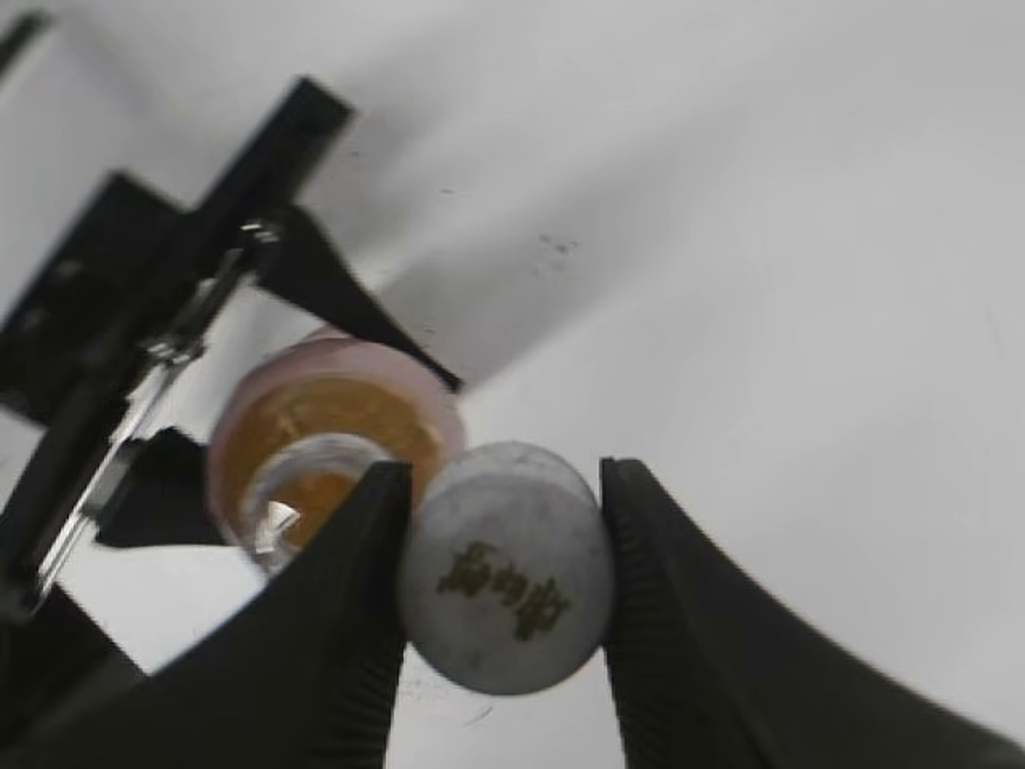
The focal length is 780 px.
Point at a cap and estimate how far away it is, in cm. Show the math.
Position in the image: (505, 566)
Opposite edges: (479, 693), (541, 447)
Span in pixels = √((541 - 479)² + (693 - 447)²) = 254 px
Actual span ≈ 3.4 cm
Depth = focal length · actual span / span in pixels = 780 · 3.4 / 254 = 10.4 cm
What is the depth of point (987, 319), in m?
0.394
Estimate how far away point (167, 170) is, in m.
0.335
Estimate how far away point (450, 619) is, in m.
0.103
